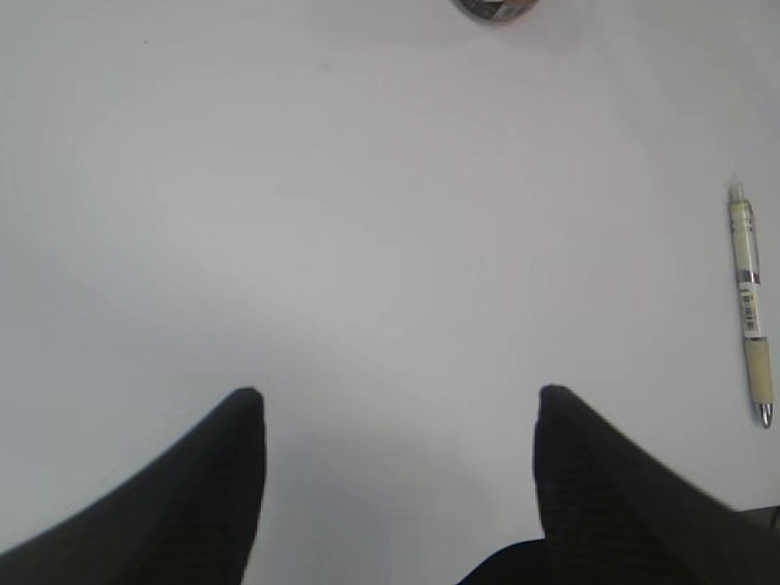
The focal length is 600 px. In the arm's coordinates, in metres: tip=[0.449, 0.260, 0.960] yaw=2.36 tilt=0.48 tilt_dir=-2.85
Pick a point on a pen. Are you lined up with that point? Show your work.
Pen: at (740, 210)
Where the gripper would land: (306, 354)
Error right in the picture: about 0.251 m
Error up in the picture: about 0.083 m
Picture right, in the arm's axes = (cos(yaw), sin(yaw)) = (cos(2.36), sin(2.36)) = (-0.710, 0.704)
Picture up, in the arm's axes = (-sin(yaw), cos(yaw)) = (-0.704, -0.710)
Move = error right * picture right + error up * picture up = 0.251 * (-0.710, 0.704) + 0.083 * (-0.704, -0.710) = (-0.237, 0.118) m
Goal = tip + move = (0.449, 0.260) + (-0.237, 0.118) = (0.212, 0.378) m
Distance to move = sqrt((-0.237)^2 + 0.118^2) = 0.265 m
Lined up (within 0.02 m)? 0.265 >= 0.02, so no
